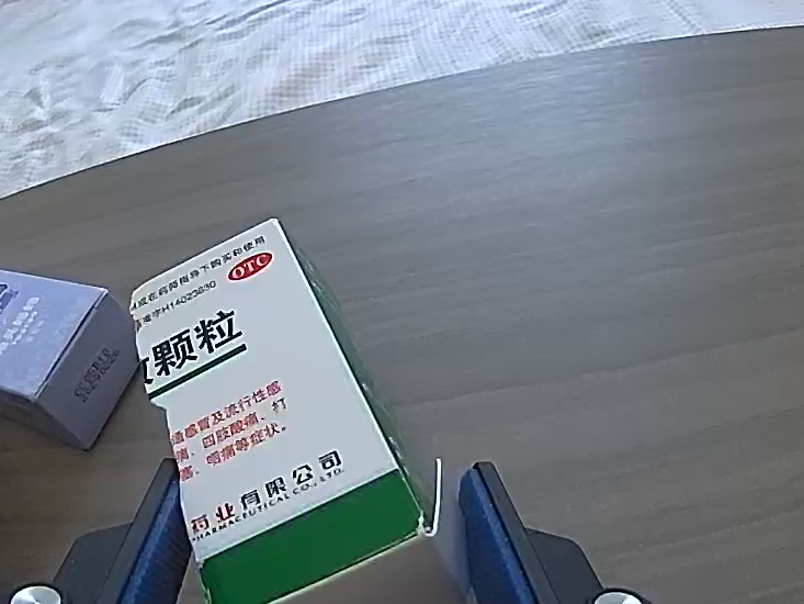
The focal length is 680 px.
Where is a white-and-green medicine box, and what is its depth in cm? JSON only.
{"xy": [284, 440], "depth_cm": 10.7}
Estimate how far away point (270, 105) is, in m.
0.482
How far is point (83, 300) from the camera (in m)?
0.202
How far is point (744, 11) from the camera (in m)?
0.426
